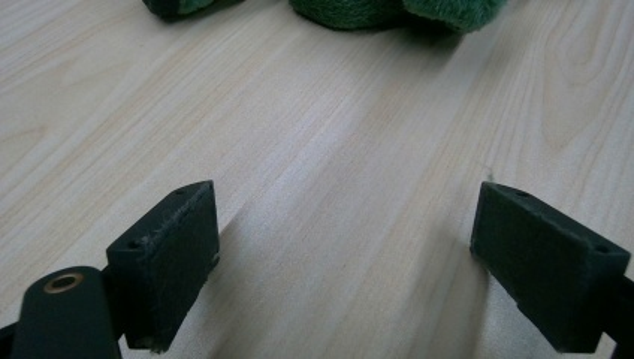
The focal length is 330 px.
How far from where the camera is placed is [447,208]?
110 mm

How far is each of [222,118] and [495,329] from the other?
0.116 metres

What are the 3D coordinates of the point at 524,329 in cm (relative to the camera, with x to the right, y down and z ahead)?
(5.9, 4.3, 9.2)

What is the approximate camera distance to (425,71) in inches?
5.49

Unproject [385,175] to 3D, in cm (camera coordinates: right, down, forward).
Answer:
(2.4, -0.1, 11.5)

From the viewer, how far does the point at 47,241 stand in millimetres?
104

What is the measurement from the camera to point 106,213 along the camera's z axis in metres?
0.108

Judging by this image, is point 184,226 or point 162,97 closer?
point 184,226

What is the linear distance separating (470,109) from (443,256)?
0.063 meters

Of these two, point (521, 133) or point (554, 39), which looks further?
point (554, 39)

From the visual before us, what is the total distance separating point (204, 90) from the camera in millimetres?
134

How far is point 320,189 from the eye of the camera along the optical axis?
0.113 metres

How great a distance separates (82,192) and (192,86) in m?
0.057

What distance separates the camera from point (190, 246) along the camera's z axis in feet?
0.242

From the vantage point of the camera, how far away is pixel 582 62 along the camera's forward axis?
14.3 cm

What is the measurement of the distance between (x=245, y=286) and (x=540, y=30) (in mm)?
173

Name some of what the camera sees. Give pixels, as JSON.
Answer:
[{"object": "green plush", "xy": [352, 12]}]
